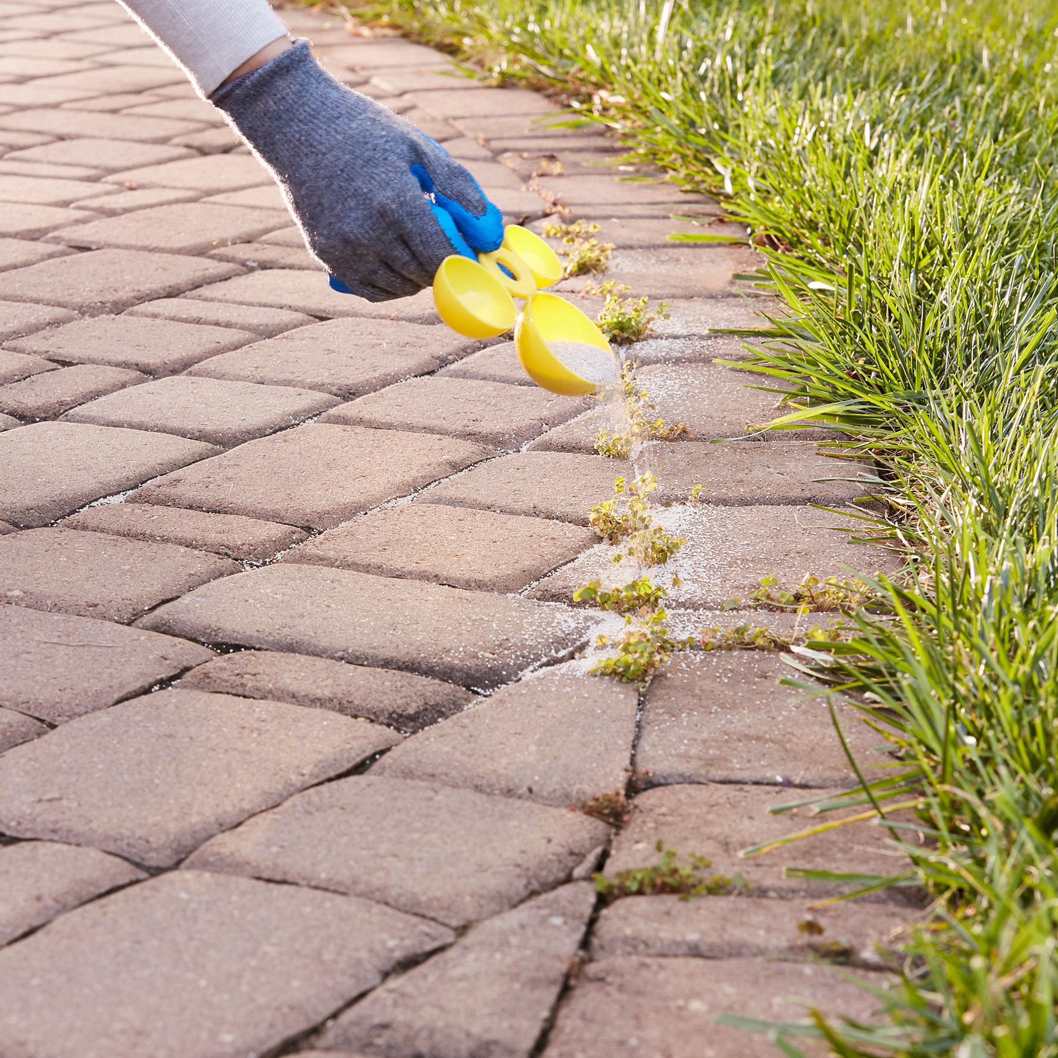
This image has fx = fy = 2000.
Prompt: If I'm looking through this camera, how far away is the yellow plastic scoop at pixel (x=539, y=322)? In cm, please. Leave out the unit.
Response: 114.5

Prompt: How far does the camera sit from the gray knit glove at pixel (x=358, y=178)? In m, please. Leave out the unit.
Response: 1.053

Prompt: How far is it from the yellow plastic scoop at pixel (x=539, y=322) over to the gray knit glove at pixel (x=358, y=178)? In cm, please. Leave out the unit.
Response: 14.9

